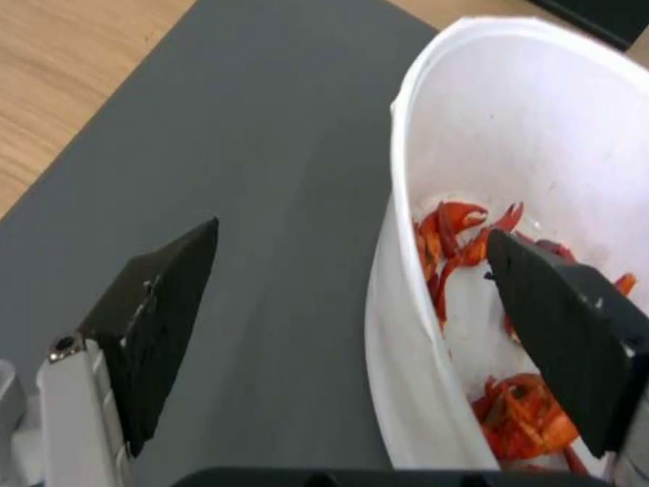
**Question:** Estimate how far pixel (462, 230) lies from pixel (63, 170) in the physical scene. In millimeters, please.
**Answer:** 242 mm

**Question:** Would you say pixel (503, 82) is behind pixel (88, 437), depth-wise, from the camera's view?
**Answer:** Yes

**Question:** Pixel (147, 293) vs pixel (462, 230): is the first one farther from the camera?
**Answer:** No

